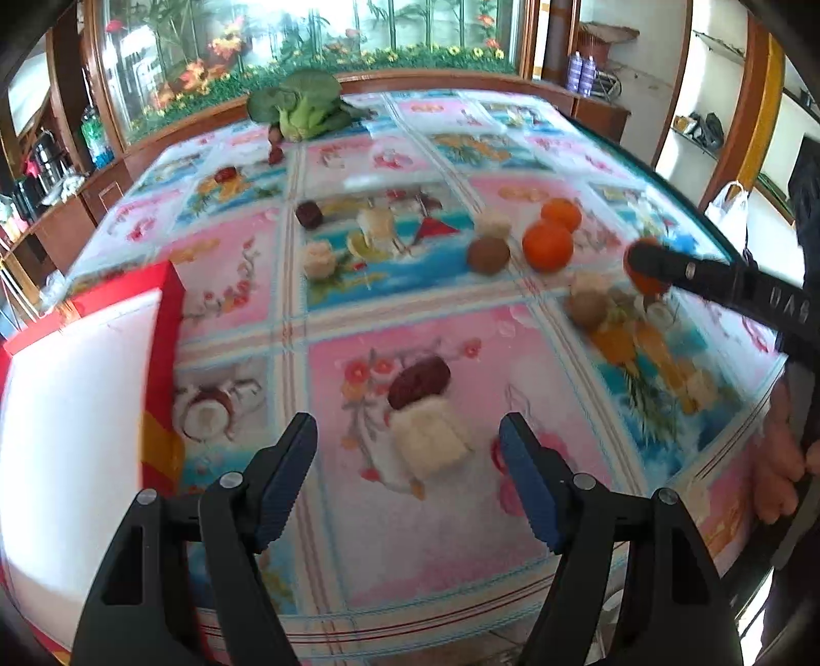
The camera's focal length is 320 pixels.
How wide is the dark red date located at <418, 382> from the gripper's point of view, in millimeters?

It's about 15 millimeters across.

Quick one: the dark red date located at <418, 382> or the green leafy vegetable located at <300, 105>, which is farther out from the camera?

The green leafy vegetable.

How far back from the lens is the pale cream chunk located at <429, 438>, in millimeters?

119 millimeters, roughly.

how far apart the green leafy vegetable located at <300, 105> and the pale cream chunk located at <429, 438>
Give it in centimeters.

They're about 40.3 centimeters apart.

